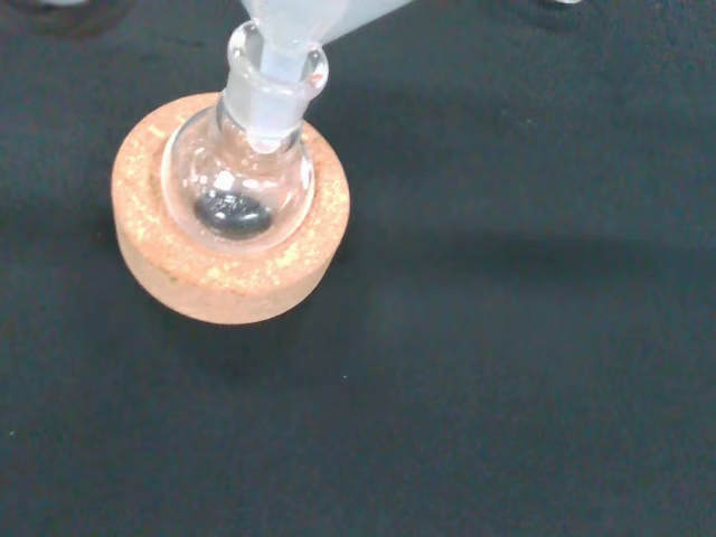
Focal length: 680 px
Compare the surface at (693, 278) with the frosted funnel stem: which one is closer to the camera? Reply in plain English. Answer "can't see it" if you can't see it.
Checking the surface at (693, 278) against the frosted funnel stem, the one with less depth is the frosted funnel stem.
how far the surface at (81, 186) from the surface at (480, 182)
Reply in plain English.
The surface at (81, 186) and the surface at (480, 182) sit about 15.9 centimetres from each other.
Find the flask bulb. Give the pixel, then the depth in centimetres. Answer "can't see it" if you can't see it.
(237, 180), 21.0 centimetres
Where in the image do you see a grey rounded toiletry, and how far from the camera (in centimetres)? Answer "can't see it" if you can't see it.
can't see it
